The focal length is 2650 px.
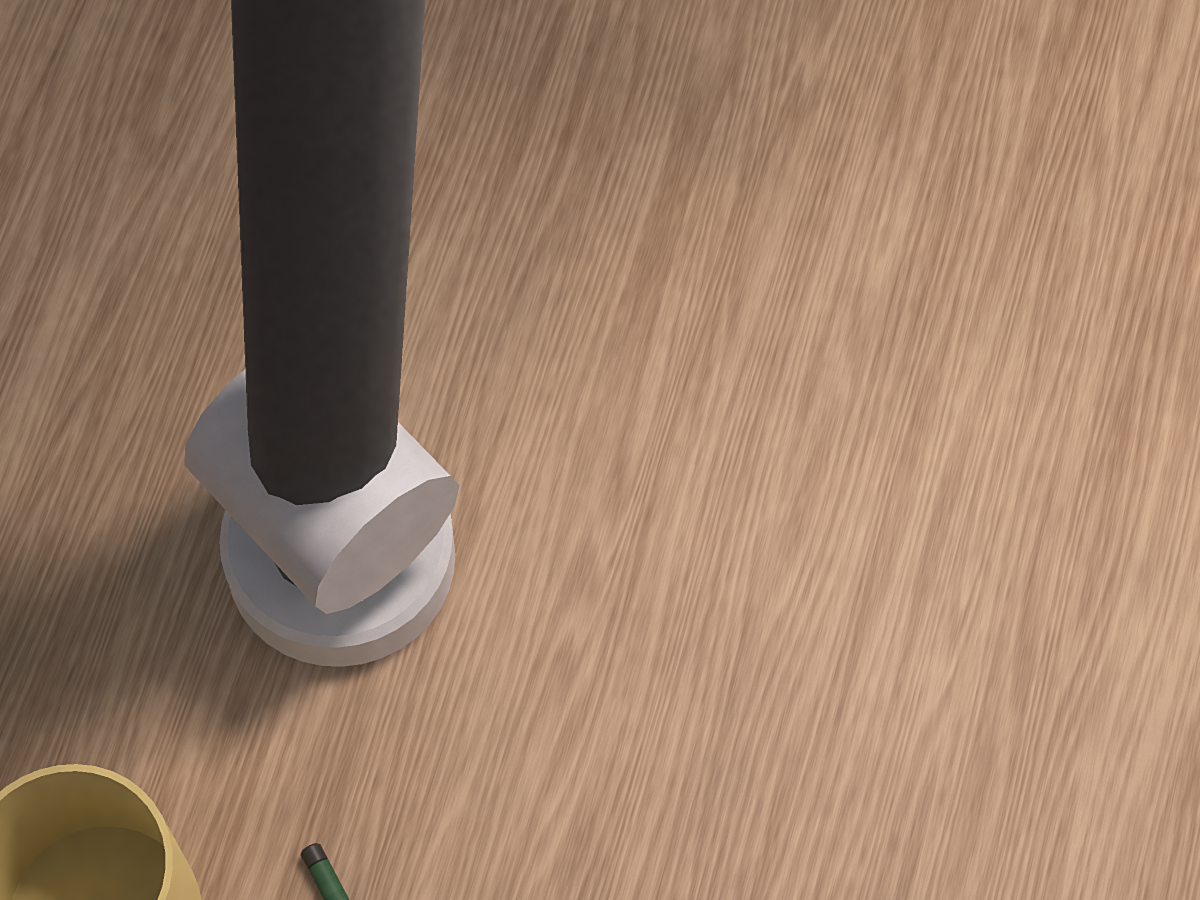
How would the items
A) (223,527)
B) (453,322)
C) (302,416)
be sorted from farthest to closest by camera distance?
(453,322) > (223,527) > (302,416)

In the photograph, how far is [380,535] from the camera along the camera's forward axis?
1.116 meters

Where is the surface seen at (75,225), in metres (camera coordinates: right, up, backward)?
(-0.259, 0.111, -1.310)

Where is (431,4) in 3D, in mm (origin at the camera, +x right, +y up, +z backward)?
(-87, 229, -1361)

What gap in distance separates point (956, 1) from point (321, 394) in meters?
0.497

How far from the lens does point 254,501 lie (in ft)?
3.661

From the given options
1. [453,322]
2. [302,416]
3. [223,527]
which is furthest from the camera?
[453,322]

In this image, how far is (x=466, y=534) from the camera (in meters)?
1.246

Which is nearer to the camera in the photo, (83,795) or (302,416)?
(302,416)

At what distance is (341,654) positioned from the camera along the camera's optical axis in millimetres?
1200

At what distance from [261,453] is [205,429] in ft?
0.153

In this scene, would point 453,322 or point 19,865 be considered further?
point 453,322

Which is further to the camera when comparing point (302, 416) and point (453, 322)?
point (453, 322)

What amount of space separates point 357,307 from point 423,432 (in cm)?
30.2

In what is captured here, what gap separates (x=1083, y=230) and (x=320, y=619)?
0.426 meters

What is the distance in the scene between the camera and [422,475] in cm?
111.0

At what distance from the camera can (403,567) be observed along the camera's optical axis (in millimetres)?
1168

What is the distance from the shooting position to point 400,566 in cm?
116.4

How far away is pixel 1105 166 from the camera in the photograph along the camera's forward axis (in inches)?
52.20

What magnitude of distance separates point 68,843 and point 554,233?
0.377 meters

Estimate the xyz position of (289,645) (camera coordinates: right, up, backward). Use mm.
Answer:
(-141, -89, -1201)

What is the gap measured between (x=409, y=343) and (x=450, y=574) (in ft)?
0.419

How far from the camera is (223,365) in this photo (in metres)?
1.280
